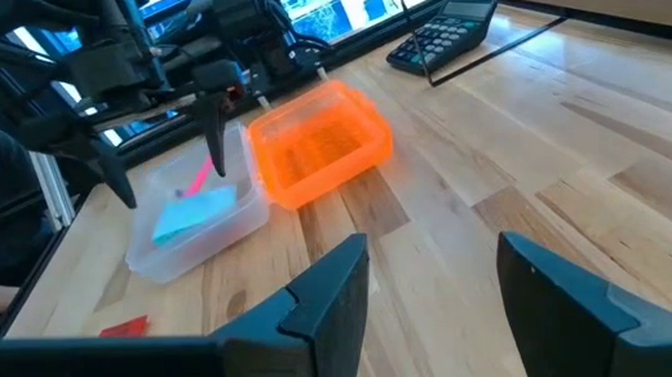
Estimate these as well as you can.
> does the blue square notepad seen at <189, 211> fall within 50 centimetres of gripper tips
yes
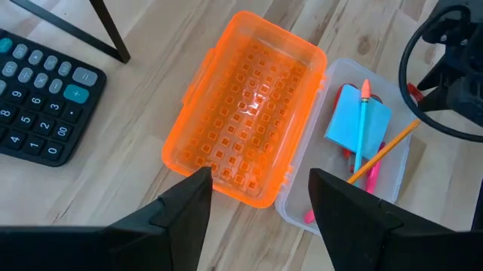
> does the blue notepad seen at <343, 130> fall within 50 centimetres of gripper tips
yes
